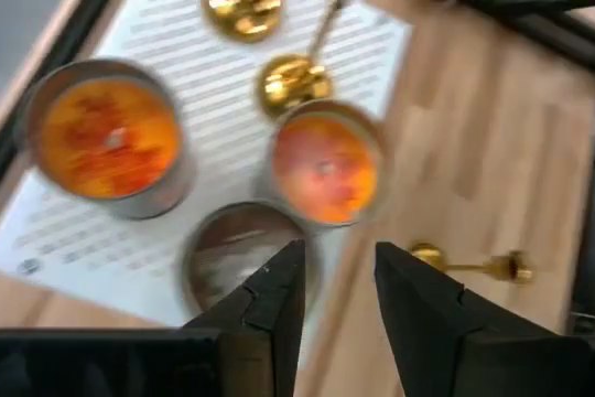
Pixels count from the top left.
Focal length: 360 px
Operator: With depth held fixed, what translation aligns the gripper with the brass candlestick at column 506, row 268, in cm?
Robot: right: 16.9 / down: 11.2
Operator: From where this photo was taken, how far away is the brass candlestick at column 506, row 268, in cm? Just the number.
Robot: 32.2
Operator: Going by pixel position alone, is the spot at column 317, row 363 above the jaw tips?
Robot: no
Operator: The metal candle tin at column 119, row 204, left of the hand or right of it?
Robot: left
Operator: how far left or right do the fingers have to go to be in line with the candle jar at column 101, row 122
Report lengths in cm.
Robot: left: 12.1
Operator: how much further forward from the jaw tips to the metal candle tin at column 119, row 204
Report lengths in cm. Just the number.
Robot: 8.4
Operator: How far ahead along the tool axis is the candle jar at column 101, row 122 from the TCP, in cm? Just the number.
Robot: 9.6
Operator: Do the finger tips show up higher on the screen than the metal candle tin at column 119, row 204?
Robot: no
